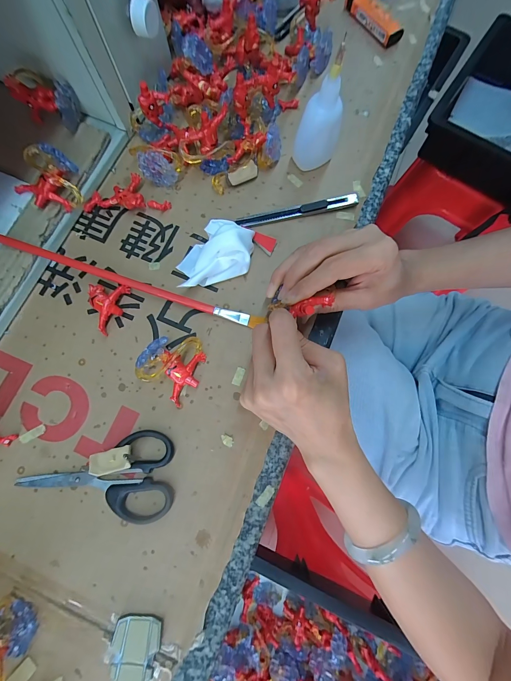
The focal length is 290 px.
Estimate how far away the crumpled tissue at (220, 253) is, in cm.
26.6
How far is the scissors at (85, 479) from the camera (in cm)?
23.1
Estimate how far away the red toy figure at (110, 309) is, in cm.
26.5
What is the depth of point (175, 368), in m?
0.23
